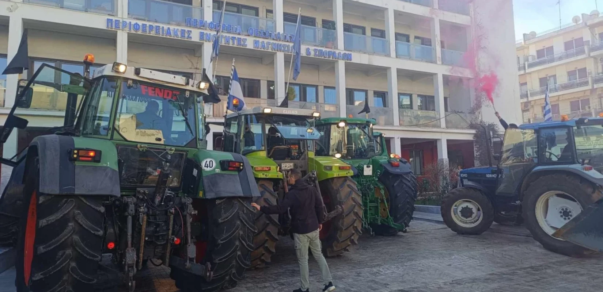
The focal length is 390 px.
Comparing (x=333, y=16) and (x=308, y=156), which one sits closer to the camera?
(x=308, y=156)

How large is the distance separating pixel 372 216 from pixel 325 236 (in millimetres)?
1815

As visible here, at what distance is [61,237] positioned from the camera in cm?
359

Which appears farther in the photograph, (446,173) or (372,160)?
(446,173)

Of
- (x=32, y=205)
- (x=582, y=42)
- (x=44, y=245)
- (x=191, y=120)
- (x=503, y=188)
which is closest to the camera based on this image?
(x=44, y=245)

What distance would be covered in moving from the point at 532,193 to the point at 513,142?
1.45 m

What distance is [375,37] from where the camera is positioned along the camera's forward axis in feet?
64.9

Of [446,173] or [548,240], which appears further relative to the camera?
[446,173]

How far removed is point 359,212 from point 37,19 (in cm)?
1284

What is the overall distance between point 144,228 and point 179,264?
607mm

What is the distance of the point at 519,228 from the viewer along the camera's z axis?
936 centimetres

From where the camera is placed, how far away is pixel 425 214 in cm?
1248

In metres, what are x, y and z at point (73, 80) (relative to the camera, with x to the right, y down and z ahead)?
(-3.14, -0.90, 5.37)

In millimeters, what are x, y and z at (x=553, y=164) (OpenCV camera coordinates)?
(4867, 356, 7531)

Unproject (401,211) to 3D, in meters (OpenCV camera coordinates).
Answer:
(2.13, 1.41, 8.34)

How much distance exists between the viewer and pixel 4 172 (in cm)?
1241

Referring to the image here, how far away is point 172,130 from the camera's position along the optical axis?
16.1ft

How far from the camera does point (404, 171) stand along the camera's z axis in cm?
841

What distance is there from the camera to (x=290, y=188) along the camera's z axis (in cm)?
527

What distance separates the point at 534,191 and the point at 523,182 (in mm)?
500

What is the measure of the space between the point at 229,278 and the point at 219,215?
75cm

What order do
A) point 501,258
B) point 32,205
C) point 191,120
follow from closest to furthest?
point 32,205 → point 191,120 → point 501,258

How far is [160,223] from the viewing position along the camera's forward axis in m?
4.29
